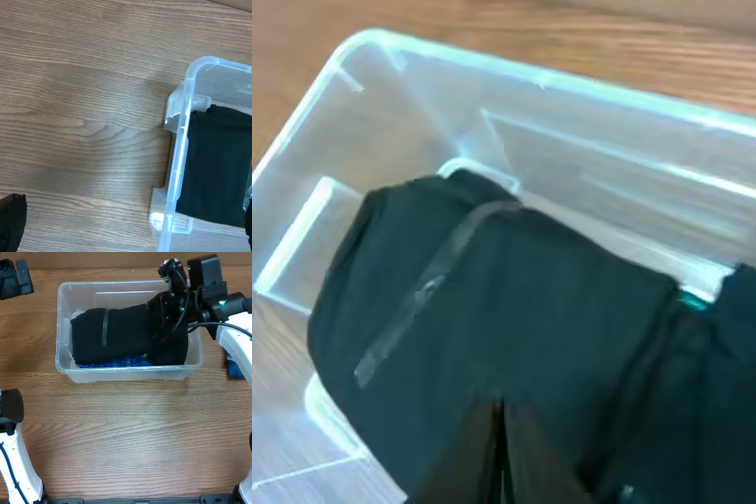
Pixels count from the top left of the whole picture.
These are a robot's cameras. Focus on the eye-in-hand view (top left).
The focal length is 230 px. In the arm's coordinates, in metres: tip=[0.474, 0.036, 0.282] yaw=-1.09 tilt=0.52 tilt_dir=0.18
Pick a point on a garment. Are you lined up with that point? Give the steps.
Garment: pixel (217, 168)
Going straight down, the gripper lands at: (105, 153)
Error right in the image ≈ 0.152 m
Error up in the image ≈ -0.015 m
Image right, in the arm's axes = (cos(yaw), sin(yaw)) = (cos(-1.09), sin(-1.09)) = (0.462, -0.887)
Image up, in the arm's axes = (-sin(yaw), cos(yaw)) = (0.887, 0.462)
Move = error right × image right + error up × image up = 0.152 × (0.462, -0.887) + (-0.015) × (0.887, 0.462) = (0.057, -0.142) m
Target = tip + move = (0.474, 0.036) + (0.057, -0.142) = (0.531, -0.106) m
Distance to move = √(0.057² + (-0.142)²) = 0.153 m
Lined up (within 0.02 m)? 0.153 ≥ 0.02, so no
